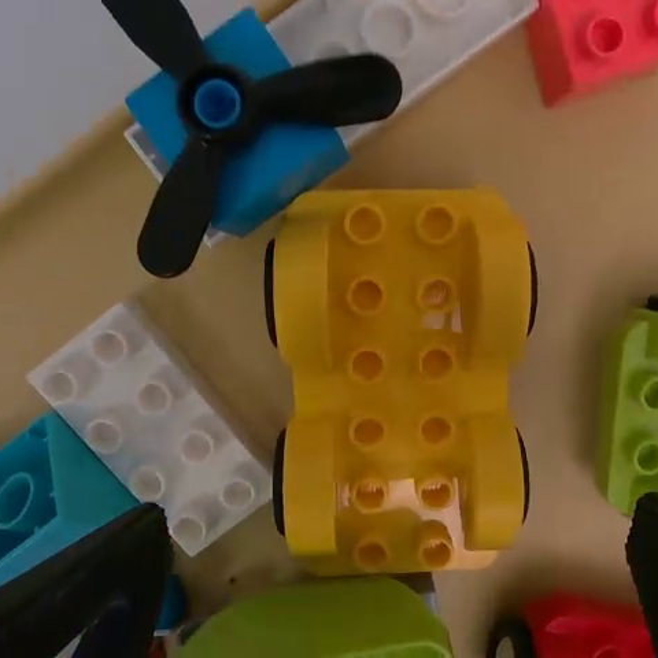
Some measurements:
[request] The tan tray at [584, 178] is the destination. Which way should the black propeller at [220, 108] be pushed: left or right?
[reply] right
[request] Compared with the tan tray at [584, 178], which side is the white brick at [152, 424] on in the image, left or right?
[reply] left
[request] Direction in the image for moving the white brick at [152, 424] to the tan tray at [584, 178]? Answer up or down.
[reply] up
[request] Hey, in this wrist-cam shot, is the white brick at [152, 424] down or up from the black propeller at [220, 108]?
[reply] down
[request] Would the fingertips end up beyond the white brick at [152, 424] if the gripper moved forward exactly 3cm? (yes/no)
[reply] no
